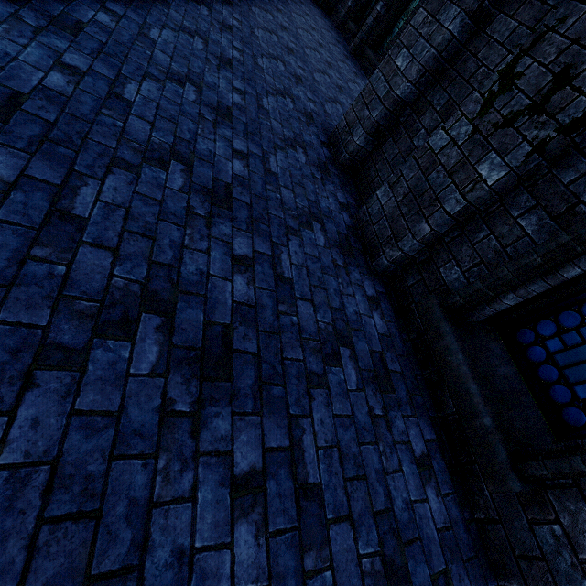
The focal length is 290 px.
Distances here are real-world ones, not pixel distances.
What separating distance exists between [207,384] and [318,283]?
1.42m

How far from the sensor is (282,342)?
213 centimetres

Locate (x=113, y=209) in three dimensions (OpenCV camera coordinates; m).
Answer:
(-1.18, -0.55, 1.93)

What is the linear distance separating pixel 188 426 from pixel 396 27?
13919 millimetres

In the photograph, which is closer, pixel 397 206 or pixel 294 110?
pixel 397 206

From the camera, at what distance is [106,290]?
163cm

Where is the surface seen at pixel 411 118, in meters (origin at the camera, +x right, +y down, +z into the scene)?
(1.54, -2.26, 3.80)

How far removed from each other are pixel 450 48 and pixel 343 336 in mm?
3617

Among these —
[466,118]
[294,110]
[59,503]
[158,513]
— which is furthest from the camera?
[294,110]

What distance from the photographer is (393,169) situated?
153 inches

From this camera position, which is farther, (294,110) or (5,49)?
(294,110)

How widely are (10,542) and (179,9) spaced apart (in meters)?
6.03

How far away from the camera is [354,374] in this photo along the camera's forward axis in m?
2.37

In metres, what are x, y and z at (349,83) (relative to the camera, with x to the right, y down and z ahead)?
(1.60, -5.96, 8.34)

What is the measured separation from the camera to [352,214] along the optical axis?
12.8 ft

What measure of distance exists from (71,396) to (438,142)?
11.8ft

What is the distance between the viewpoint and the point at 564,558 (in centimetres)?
183

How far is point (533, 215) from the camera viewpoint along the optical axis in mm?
2393

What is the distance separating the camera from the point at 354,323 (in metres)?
2.71

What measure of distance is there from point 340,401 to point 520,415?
1.41 meters

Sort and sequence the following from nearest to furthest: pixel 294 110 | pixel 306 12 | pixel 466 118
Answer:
1. pixel 466 118
2. pixel 294 110
3. pixel 306 12

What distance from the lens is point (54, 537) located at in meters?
1.07
